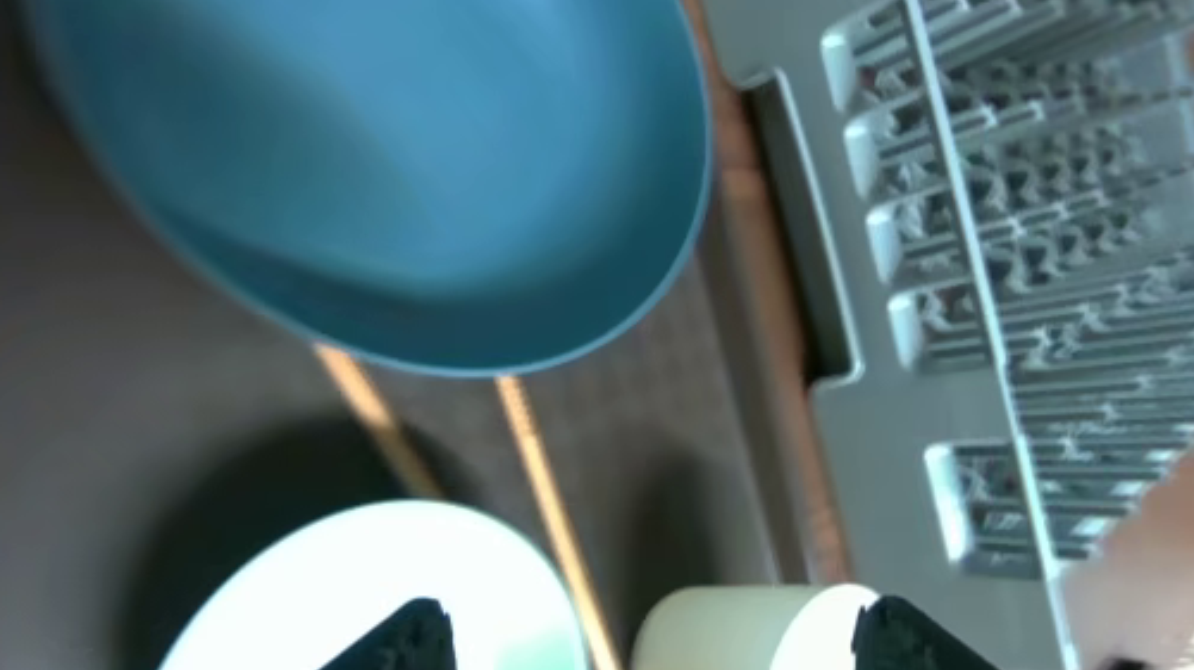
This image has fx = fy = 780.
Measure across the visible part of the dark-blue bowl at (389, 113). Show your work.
True size ≈ 18.6 cm
Edge pixels: (94, 153), (709, 153)
Size in pixels = 709 − 94 = 615 px
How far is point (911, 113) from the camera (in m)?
0.32
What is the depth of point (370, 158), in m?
0.26
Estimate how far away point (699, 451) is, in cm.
33.9
